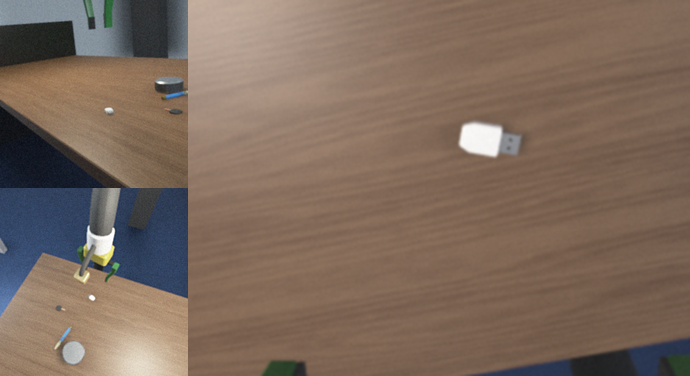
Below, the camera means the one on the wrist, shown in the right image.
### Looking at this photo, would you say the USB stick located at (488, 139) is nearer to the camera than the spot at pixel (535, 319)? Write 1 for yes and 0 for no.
1

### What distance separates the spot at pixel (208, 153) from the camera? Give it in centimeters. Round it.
33 cm

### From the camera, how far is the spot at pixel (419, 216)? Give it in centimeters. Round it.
34 cm

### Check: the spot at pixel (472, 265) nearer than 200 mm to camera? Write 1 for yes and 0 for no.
0

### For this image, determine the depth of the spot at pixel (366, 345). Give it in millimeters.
376 mm

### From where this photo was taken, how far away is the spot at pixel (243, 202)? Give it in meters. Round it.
0.34 m

